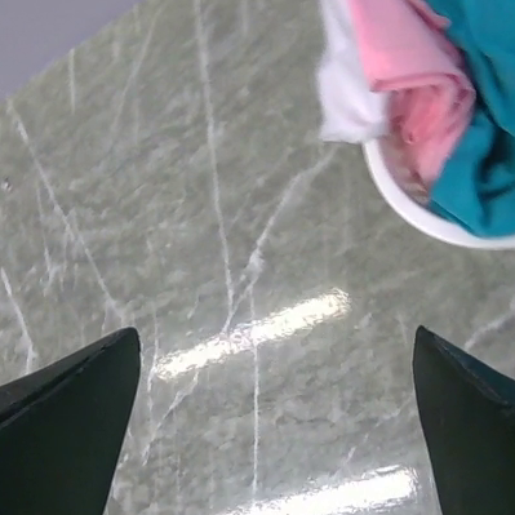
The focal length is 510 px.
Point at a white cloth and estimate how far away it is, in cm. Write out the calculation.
Location: (354, 112)
Endpoints: (346, 3), (356, 142)
Size in pixels = sqrt((356 - 346)**2 + (142 - 3)**2) = 139 px
Actual size ~ 7.5 cm
Depth = focal length * actual size / size in pixels = 510 * 7.5 / 139 = 27.5 cm
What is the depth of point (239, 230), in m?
0.430
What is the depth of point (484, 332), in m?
0.362
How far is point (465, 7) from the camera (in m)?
0.285
